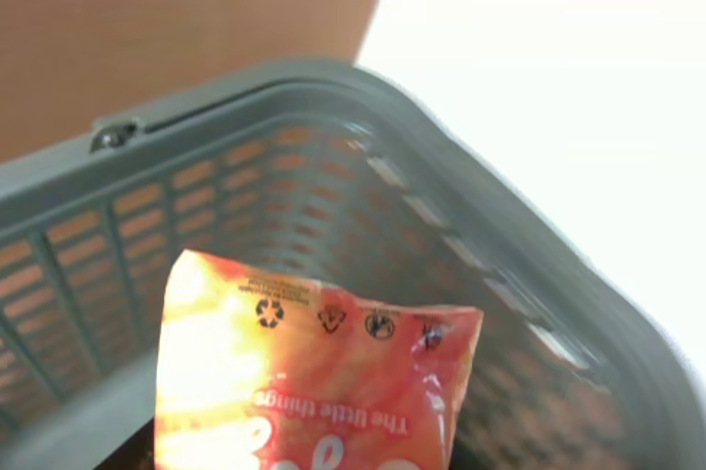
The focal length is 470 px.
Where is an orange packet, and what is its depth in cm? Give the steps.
Location: (313, 376)
Edge pixels: (157, 382), (452, 436)
Apparent size = sqrt((452 - 157)^2 + (436 - 382)^2) = 300 px
Physical size ≈ 4.7 cm
Distance from the camera = focal length * physical size / apparent size = 470 * 4.7 / 300 = 7.4 cm
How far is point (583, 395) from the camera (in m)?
0.247
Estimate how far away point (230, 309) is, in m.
0.076
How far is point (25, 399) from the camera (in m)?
0.342
